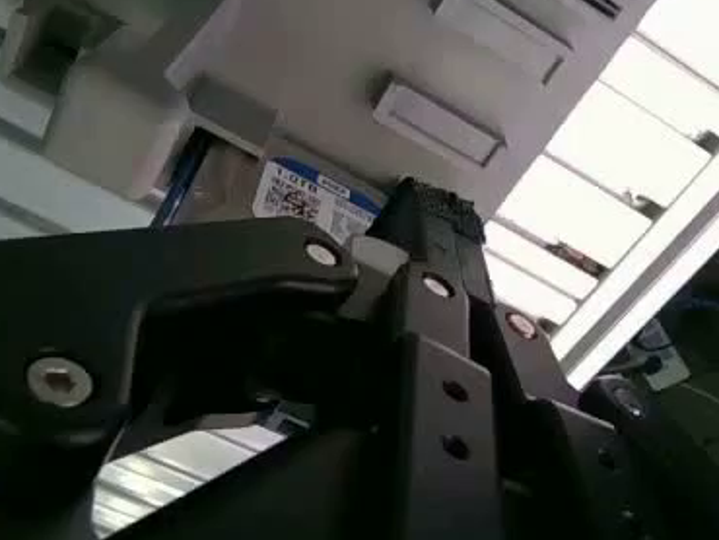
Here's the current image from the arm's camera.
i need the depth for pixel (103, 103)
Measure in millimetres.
190

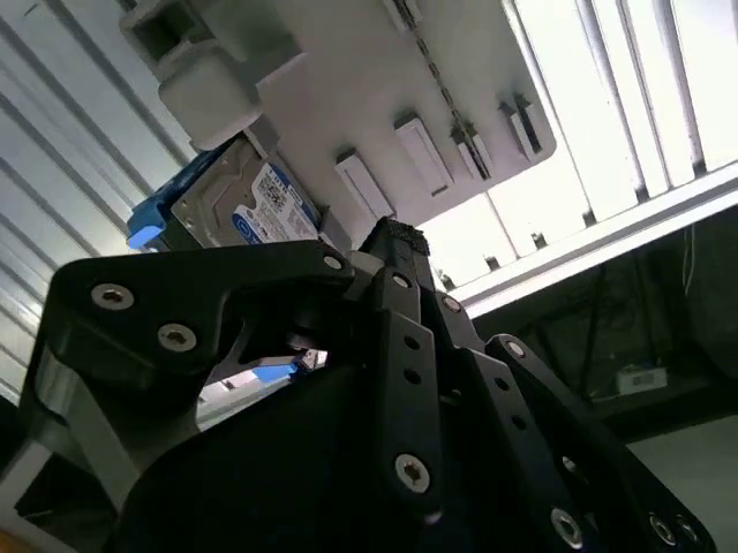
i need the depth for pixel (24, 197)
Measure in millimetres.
349

